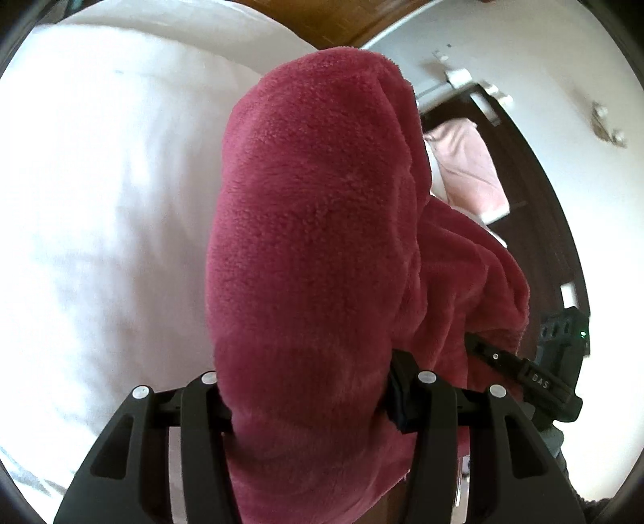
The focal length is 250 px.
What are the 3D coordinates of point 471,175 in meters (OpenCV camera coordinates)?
(0.932, -0.558, 1.253)

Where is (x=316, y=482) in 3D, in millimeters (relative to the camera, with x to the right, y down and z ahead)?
(0, 72, 62)

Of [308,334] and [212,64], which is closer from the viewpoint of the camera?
[308,334]

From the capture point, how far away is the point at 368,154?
0.07 metres

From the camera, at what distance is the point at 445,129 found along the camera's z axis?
1.41m

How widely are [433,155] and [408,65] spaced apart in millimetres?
1382

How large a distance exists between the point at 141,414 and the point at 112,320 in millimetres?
169

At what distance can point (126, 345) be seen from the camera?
167mm

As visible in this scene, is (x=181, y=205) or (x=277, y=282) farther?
(x=181, y=205)

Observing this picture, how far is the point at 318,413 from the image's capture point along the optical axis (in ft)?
0.21

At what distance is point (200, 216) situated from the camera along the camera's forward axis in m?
0.26

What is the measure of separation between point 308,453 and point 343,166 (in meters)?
0.09

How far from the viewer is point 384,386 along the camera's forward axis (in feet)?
0.26

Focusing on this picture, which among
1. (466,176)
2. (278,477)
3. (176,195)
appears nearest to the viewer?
(278,477)

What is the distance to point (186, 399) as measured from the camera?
65 millimetres

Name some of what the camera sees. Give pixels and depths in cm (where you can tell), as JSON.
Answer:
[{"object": "pants", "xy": [318, 226], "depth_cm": 6.4}, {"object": "pink garment", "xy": [471, 169], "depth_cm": 125.6}, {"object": "white bed", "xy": [93, 194]}]

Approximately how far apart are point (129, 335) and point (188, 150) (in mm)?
223

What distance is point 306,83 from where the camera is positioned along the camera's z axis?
65mm
